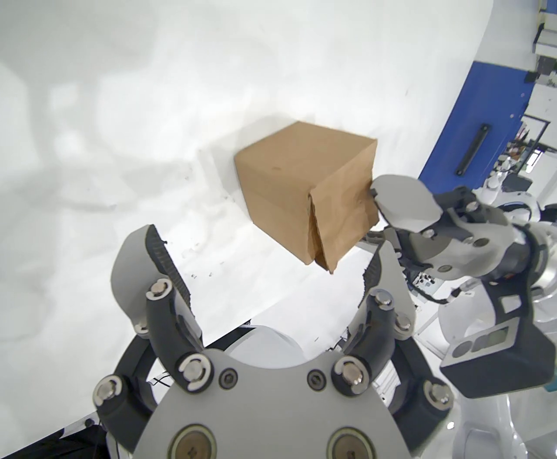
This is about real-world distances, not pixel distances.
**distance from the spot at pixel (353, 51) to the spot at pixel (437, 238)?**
Between the spot at pixel (353, 51) and the spot at pixel (437, 238), the distance is 19.7 centimetres.

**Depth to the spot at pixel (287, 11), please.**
The distance between the lens and the spot at pixel (287, 11) is 14.0 centimetres.

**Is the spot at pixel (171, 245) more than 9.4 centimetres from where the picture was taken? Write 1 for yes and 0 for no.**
1

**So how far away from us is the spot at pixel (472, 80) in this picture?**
The distance from the camera to the spot at pixel (472, 80) is 47.0 centimetres.

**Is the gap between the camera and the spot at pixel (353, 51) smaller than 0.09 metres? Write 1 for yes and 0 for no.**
0

